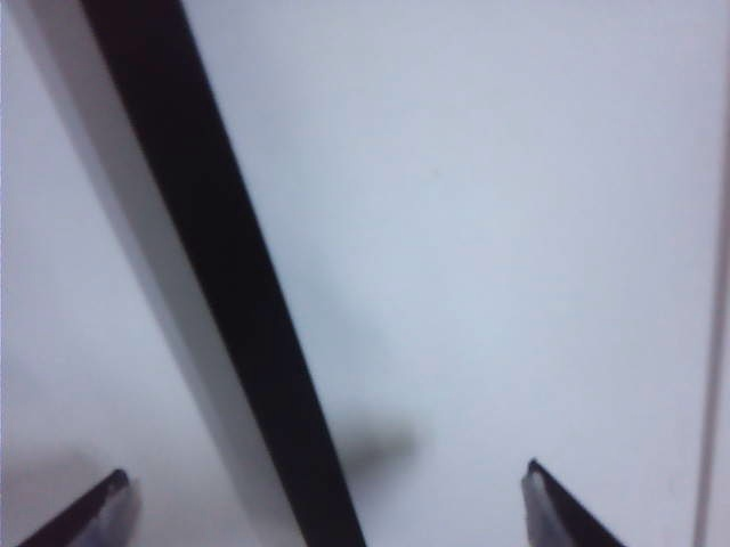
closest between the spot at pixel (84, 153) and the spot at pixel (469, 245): the spot at pixel (84, 153)
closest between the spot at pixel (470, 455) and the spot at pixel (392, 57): the spot at pixel (392, 57)
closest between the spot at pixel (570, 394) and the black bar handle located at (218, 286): the black bar handle located at (218, 286)
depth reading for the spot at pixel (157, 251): 10.4 centimeters
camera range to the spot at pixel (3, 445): 11.2 centimeters
